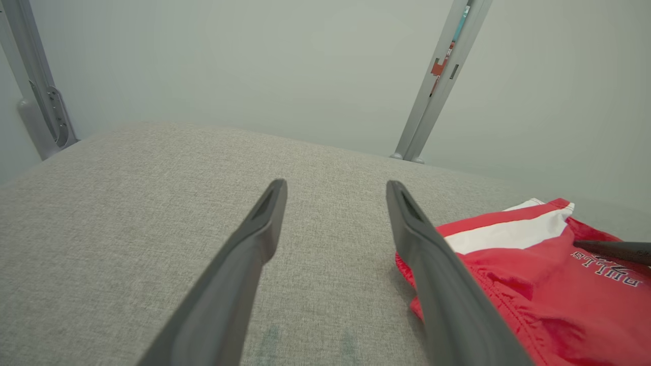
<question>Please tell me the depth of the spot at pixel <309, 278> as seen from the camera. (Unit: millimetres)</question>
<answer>189</answer>
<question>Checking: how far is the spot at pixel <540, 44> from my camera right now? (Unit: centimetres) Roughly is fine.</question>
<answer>55</answer>
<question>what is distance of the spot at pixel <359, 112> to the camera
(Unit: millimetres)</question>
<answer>658</answer>
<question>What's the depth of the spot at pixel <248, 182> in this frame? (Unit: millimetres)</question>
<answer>269</answer>
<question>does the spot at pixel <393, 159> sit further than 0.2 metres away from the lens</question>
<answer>yes</answer>
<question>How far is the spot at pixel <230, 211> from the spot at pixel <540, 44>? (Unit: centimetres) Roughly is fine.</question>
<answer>74</answer>
